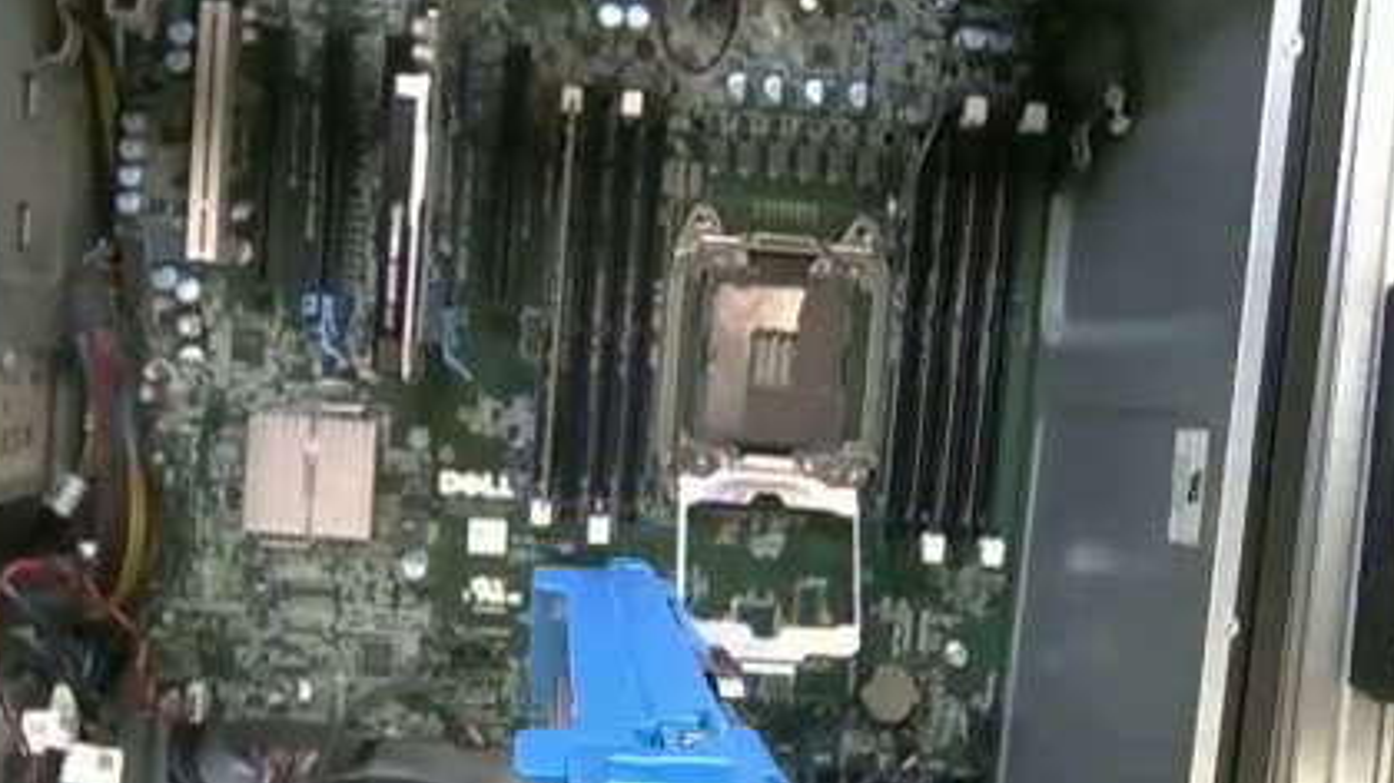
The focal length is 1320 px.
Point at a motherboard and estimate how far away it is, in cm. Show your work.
Location: (612, 233)
Edges: (146, 291), (1034, 335)
Size in pixels = sqrt((1034 - 146)^2 + (335 - 291)^2) = 889 px
Real size: about 31.3 cm
Depth = focal length * real size / size in pixels = 1320 * 31.3 / 889 = 46.5 cm
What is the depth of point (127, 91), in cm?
45.3
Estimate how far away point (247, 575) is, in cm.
47.4
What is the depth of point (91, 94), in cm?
44.2
